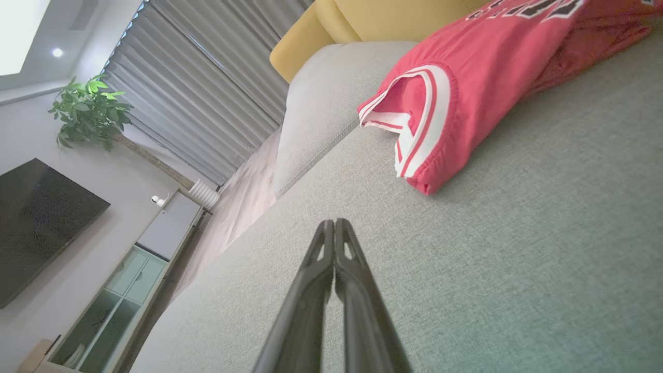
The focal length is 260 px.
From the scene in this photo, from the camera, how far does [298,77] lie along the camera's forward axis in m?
1.954

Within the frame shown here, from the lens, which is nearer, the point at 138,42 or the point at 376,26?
the point at 376,26

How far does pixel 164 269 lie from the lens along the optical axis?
7.286 feet

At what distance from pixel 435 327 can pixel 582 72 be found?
0.214 metres

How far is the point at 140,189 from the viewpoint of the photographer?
9.651ft

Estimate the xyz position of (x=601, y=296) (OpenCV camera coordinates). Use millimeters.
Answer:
(124, 41, 111)

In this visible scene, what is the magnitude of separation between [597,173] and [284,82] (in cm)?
378.2

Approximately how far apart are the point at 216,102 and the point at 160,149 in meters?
1.118

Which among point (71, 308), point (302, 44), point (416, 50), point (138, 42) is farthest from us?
point (138, 42)

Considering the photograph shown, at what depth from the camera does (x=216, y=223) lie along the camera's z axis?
2.655 metres

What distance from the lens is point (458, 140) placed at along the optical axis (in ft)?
0.621

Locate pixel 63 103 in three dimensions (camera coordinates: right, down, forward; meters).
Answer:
(-2.814, -1.083, 2.518)

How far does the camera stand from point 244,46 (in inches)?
125.36

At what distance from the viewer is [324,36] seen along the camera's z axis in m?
2.407

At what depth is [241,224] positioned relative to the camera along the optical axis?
1978 mm

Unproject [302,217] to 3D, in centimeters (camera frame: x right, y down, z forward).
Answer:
(-3.9, 1.4, 33.7)

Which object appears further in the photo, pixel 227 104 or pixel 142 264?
pixel 227 104

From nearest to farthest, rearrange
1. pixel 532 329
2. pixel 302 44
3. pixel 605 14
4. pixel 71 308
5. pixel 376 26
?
pixel 532 329, pixel 605 14, pixel 376 26, pixel 71 308, pixel 302 44

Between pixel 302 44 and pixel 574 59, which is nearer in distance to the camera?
pixel 574 59

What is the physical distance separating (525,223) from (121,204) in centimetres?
341.6

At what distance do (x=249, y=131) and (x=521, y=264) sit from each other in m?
4.007

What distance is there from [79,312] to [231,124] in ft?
9.015

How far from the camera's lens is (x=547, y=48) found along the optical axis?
0.159 metres
